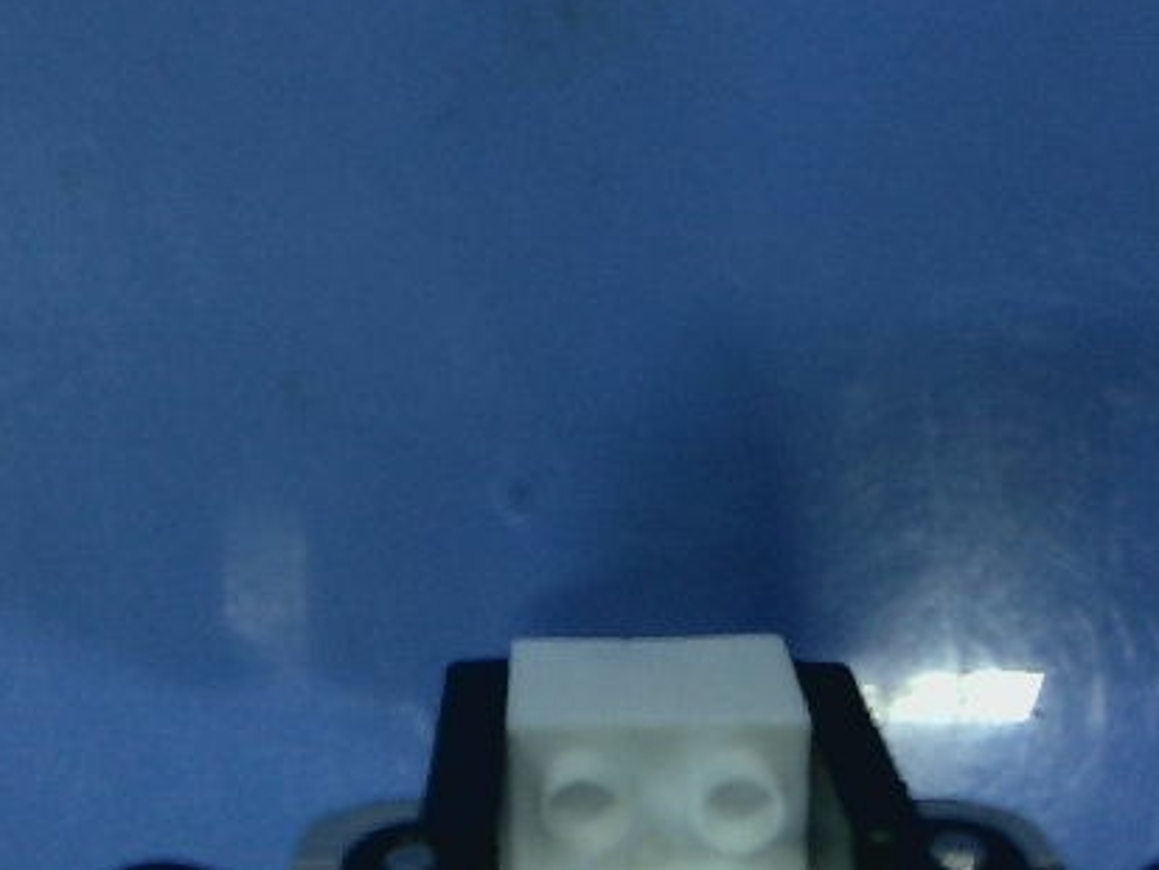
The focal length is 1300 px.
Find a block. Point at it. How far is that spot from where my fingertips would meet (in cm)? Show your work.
Where the fingertips would meet: pixel (661, 730), depth ~ 16.0 cm
Block: pixel (655, 790), depth ~ 13.6 cm
Forward = object depth - fingertip depth = 13.6 - 16.0 = -2.4 cm
Right of the fingertips ~ -0.2 cm
Down from the fingertips ~ -0.3 cm
Distance = sqrt(forward**2 + right**2 + down**2) = sqrt((-2.4)**2 + (-0.2)**2 + (-0.3)**2) = 2.4 cm
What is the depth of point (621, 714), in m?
0.136
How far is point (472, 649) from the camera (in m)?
0.166
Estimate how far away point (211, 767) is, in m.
0.165
